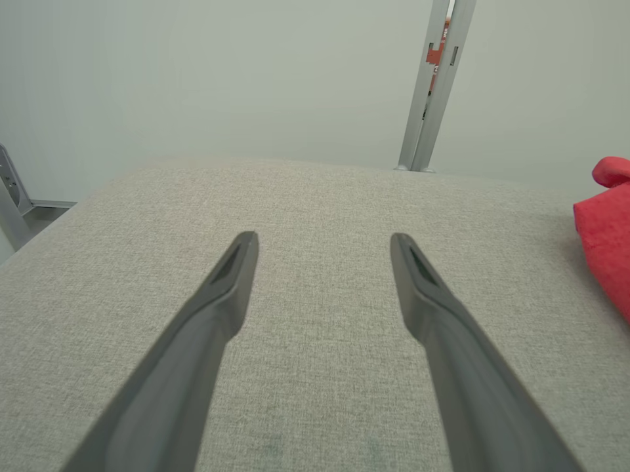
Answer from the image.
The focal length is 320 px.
Estimate how far from the lens the spot at x=195, y=432 is. Answer: 6.5 cm.
Check whether the spot at x=298, y=278 lies at a greater depth than the spot at x=12, y=155. Answer: No.
The spot at x=543, y=71 or the spot at x=243, y=202, which one's closer? Answer: The spot at x=243, y=202.
What is the depth value of the spot at x=427, y=230? Answer: 30.9 cm.
distance from the spot at x=243, y=202 to the spot at x=298, y=278? Answer: 12.4 cm.
